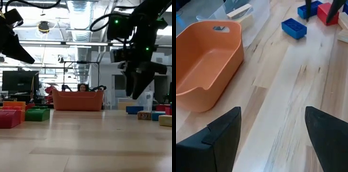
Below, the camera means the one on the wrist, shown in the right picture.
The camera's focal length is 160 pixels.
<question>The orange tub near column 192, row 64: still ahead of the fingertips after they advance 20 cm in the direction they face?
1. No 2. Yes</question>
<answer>2</answer>
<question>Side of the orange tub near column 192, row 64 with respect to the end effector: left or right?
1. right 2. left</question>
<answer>2</answer>
